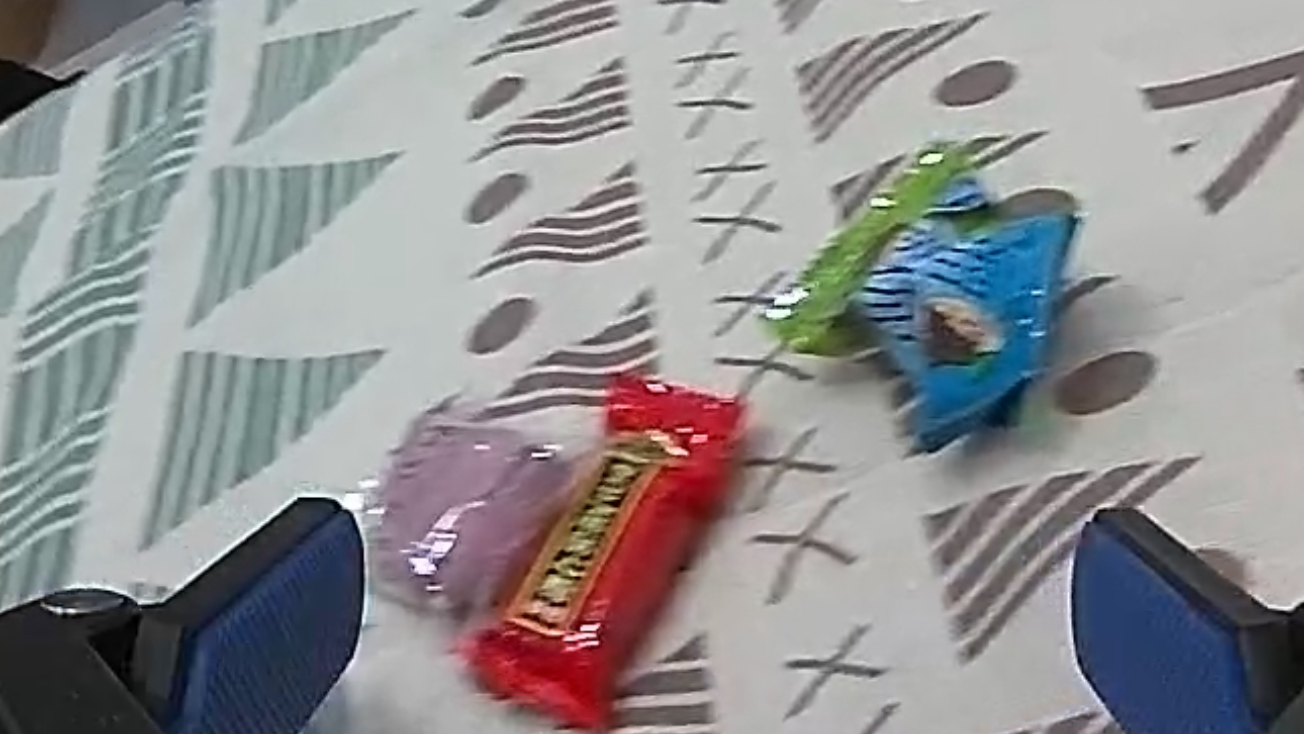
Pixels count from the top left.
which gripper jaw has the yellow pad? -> Neither, both pads are blue
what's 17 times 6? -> 102
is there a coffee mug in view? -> No, no mug in view
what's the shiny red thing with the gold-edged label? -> A wrapped candy or snack bar
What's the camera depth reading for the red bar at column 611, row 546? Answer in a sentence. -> The distance between the lens and the red bar at column 611, row 546 is 27.0 centimetres.
